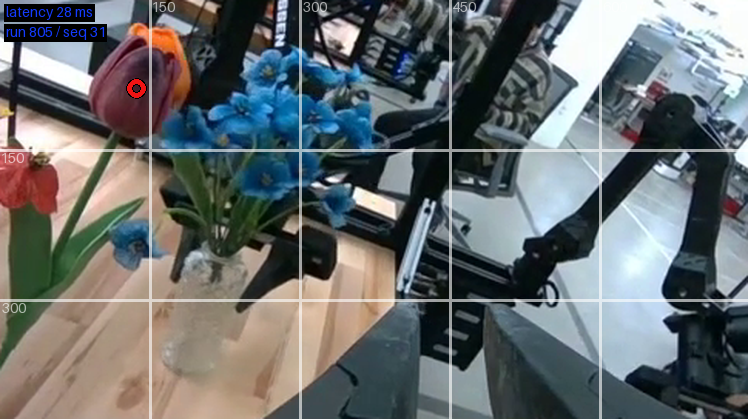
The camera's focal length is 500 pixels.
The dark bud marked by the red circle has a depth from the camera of 9.6 inches.
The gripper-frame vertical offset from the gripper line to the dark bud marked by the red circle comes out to 1.7 inches up.
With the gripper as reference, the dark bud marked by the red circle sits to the left.
